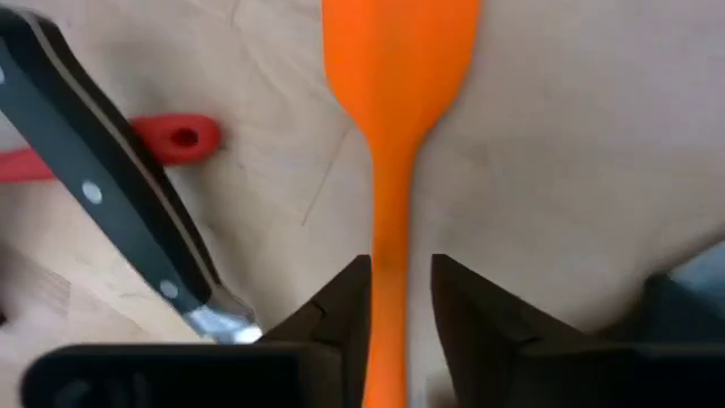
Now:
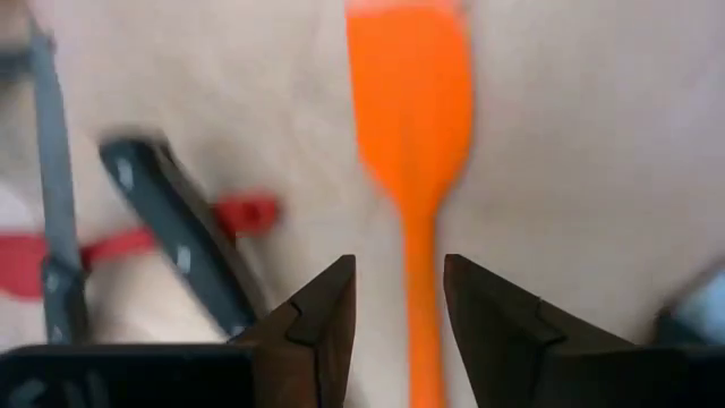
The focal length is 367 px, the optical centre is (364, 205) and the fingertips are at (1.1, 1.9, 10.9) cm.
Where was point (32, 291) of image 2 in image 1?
out of view
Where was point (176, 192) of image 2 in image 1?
[77, 95]
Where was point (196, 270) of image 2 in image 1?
[112, 213]
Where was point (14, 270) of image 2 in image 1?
out of view
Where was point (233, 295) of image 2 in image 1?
[170, 247]
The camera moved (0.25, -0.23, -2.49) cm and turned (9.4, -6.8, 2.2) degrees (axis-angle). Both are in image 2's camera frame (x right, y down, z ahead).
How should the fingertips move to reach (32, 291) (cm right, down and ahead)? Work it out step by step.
Same point in image 1: out of view, so can't triangulate
Depth ≈ 20.5 cm
Right of the camera ≈ -18.8 cm
Down from the camera ≈ 4.9 cm
Offset = (right, down, depth) - fingertips = (-18.8, 4.9, 20.5) - (1.1, 1.9, 10.9) = (-19.9, 3.0, 9.6) cm
Would the fingertips close on that exact spot? no
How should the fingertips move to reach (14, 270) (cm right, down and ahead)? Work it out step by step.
Same point in image 1: out of view, so can't triangulate
Depth ≈ 20.3 cm
Right of the camera ≈ -19.6 cm
Down from the camera ≈ 3.6 cm
Offset = (right, down, depth) - fingertips = (-19.6, 3.6, 20.3) - (1.1, 1.9, 10.9) = (-20.7, 1.7, 9.4) cm
Would the fingertips close on that exact spot? no
